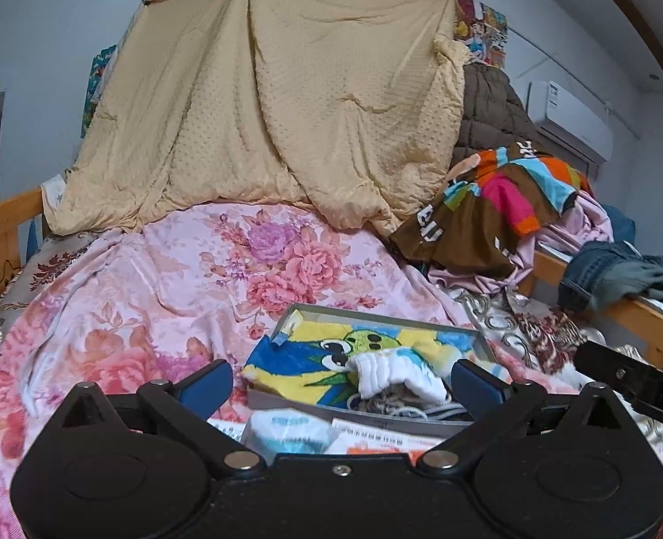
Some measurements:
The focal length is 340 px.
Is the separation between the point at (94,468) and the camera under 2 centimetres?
no
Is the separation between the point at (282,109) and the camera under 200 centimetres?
yes
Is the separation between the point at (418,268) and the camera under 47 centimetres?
no
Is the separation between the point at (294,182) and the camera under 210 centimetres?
yes
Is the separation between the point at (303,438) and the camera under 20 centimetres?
no
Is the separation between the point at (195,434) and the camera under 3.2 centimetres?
no
